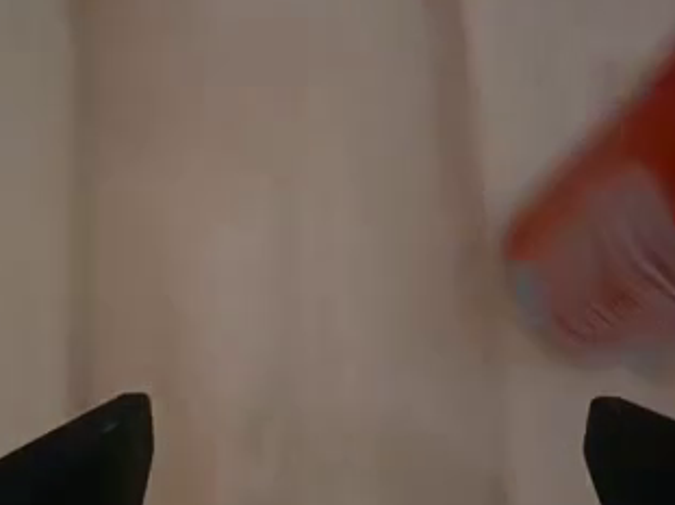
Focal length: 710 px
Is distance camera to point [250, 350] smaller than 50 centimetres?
yep

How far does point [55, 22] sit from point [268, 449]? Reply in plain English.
17.1 centimetres

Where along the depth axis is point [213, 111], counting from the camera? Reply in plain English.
25.2 centimetres from the camera.

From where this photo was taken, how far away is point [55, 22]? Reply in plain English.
I'd say 25.8 centimetres.

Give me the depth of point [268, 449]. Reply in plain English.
It's about 22.2 centimetres away.

